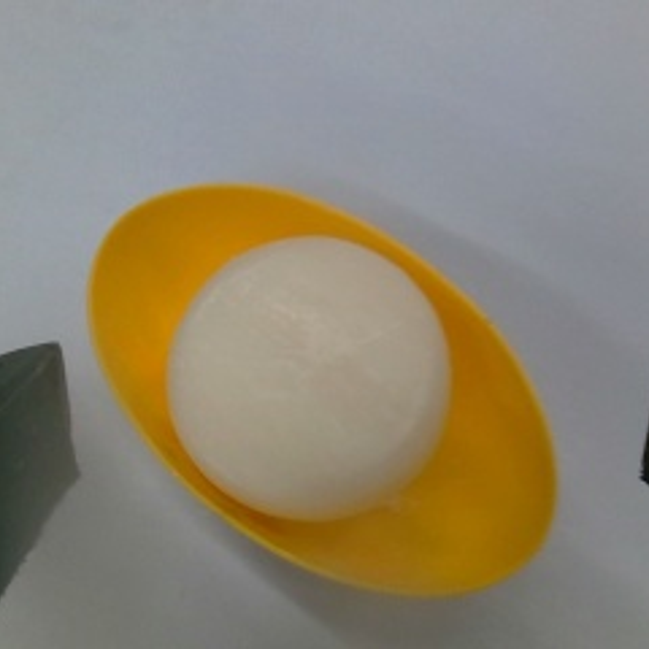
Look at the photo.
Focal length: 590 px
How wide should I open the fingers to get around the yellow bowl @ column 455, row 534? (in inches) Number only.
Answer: 3.0
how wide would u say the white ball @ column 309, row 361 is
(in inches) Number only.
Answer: 2.5
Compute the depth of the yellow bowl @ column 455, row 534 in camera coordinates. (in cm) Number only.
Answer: 13.4
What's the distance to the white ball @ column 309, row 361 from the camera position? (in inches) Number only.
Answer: 5.1
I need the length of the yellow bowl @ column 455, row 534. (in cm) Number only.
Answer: 13.1
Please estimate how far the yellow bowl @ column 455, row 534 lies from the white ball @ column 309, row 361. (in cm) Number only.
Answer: 5.2
